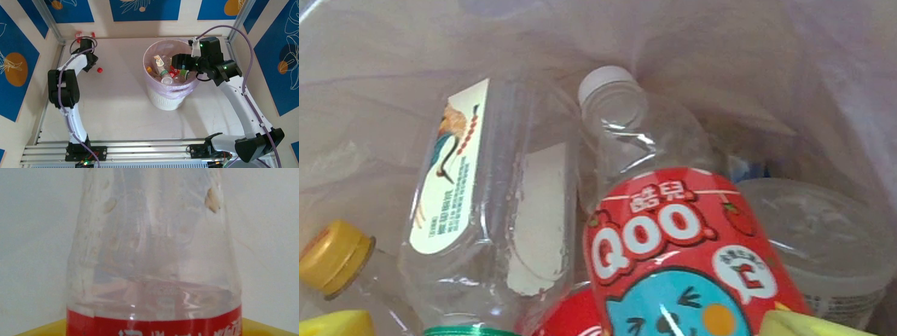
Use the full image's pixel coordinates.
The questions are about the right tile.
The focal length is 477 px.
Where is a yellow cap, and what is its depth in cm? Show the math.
Pixel: (333, 257)
Opposite edges: (310, 241), (358, 273)
Size in the image = √((358 − 310)² + (273 − 241)²) = 58 px
Real size ≈ 2.5 cm
Distance from the camera = focal length × real size ÷ size in the image = 477 × 2.5 ÷ 58 = 20.6 cm
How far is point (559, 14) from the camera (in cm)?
20.5
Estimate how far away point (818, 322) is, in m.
0.085
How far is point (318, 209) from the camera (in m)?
0.206
